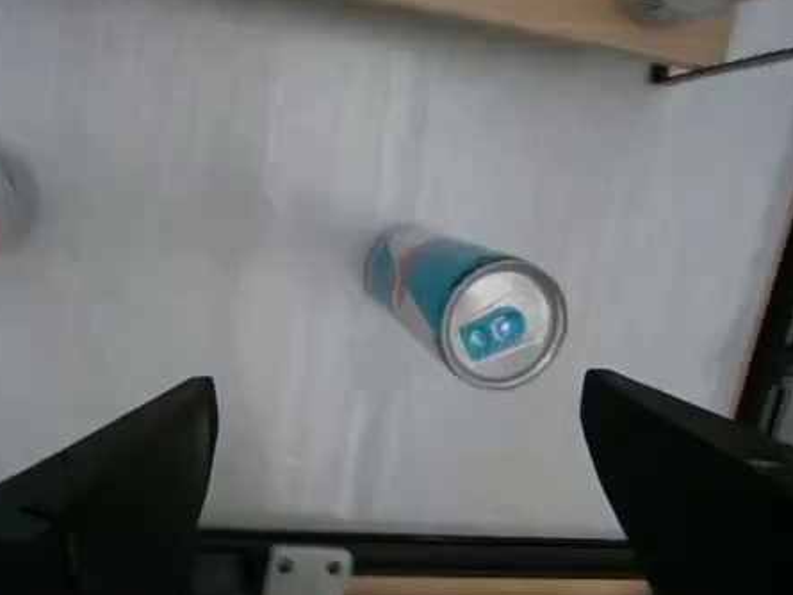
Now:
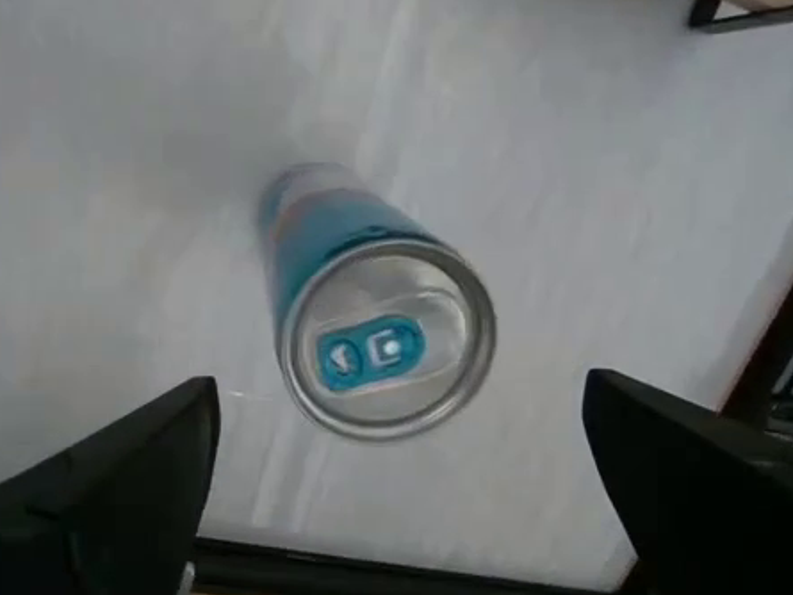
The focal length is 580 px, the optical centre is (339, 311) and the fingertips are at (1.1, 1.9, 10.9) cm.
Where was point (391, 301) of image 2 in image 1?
[500, 300]
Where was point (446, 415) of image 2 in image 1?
[545, 366]
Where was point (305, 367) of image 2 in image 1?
[455, 350]
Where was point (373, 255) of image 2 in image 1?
[485, 274]
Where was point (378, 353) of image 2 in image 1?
[498, 332]
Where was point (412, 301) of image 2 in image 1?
[513, 298]
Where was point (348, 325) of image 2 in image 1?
[477, 318]
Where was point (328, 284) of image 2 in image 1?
[461, 296]
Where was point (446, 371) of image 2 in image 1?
[540, 337]
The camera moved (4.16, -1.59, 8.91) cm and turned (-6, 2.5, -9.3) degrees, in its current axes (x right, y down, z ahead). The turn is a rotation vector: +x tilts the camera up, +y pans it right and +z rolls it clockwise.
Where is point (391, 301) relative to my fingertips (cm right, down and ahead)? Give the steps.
In image 1: (500, 300)
Lens distortion: small
Without the rotation = (500, 300) rotated by (6, -2.5, 9.3) degrees = (478, 264)
Disparity in x = 478 - 391 = 87 px
Pixels from centre = 478 - 339 = 139 px
Depth = (focal length * move right - pixels from centre * move ahead) / disparity = (580 * 4.16 - 139 * 8.91) / 87 = (2412.8 - 1238.49) / 87 = 1174.31 / 87 = 13.5 cm
Right of the camera = (x - centre x) * depth / focal length = (391 - 339) * 13.5 / 580 = 1.2 cm
Down from the camera = (y - centre y) * depth / focal length = (301 - 311) * 13.5 / 580 = -0.2 cm
From the fingertips = (right, down, depth) - fingertips = (1.2, -0.2, 13.5) - (1.1, 1.9, 10.9) = (0.1, -2.1, 2.6) cm
If I closed now, would that point be between the fingertips? no
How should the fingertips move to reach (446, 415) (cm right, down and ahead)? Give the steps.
In image 1: (545, 366)
Lens distortion: small
Without the rotation = (545, 366) rotated by (6, -2.5, 9.3) degrees = (509, 335)
Disparity in y = 335 - 415 = -80 px
Pixels from centre = 335 - 311 = 24 px
Depth = (focal length * move down - pixels from centre * move ahead) / disparity = (580 * (-1.59) - 24 * 8.91) / (-80) = (-922.2 - 213.84) / (-80) = -1136.04 / (-80) = 14.2 cm
Right of the camera = (x - centre x) * depth / focal length = (446 - 339) * 14.2 / 580 = 2.6 cm
Down from the camera = (y - centre y) * depth / focal length = (415 - 311) * 14.2 / 580 = 2.5 cm
From the fingertips = (right, down, depth) - fingertips = (2.6, 2.5, 14.2) - (1.1, 1.9, 10.9) = (1.5, 0.6, 3.3) cm
If I closed now, would that point be between the fingertips? no
